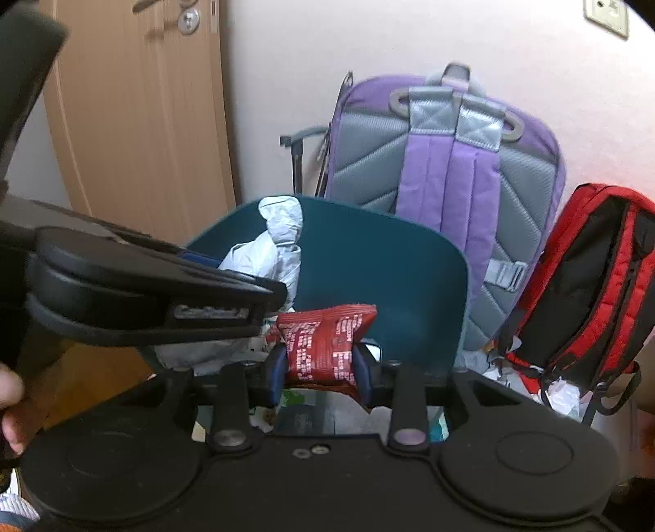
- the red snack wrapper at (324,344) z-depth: 13.3 centimetres
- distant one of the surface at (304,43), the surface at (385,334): The surface at (304,43)
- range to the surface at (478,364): 46.6 centimetres
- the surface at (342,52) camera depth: 44.3 centimetres
